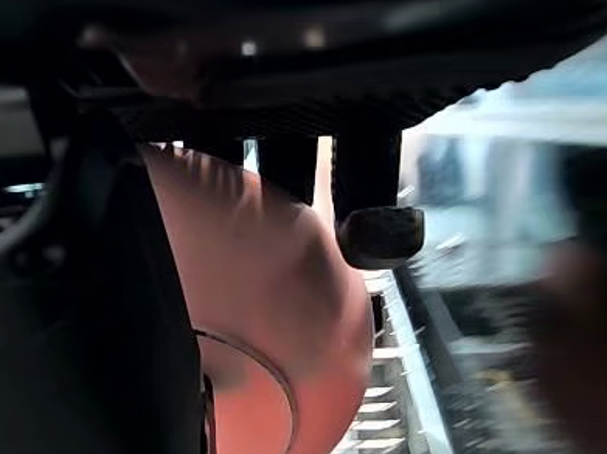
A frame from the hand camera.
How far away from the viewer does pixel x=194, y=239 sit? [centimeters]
approximately 9.5 cm
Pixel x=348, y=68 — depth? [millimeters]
approximately 54 mm
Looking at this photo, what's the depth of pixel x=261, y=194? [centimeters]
approximately 10.7 cm
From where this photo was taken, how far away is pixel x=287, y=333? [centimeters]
approximately 10.7 cm
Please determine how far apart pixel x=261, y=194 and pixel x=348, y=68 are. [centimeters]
approximately 5.6 cm
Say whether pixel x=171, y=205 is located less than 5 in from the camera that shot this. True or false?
true
